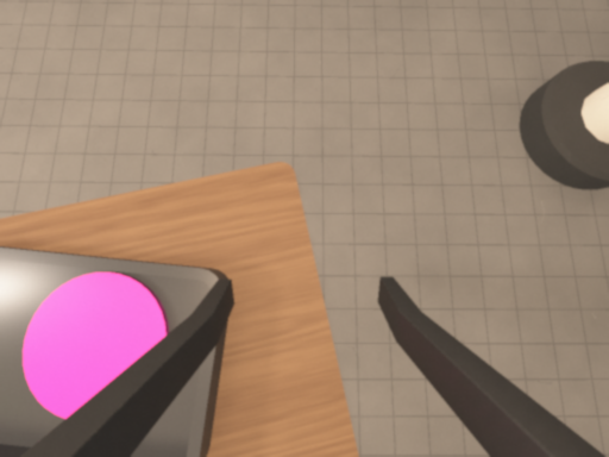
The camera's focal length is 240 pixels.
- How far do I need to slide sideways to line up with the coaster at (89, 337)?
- 13.4 cm to the left
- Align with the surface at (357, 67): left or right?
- right
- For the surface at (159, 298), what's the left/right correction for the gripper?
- 9.5 cm to the left
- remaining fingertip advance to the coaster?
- approximately 2.6 cm
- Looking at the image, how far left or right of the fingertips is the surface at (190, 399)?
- 7.0 cm to the left
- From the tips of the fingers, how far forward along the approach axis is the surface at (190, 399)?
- approximately 1.2 cm
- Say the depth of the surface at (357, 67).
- approximately 19.1 cm
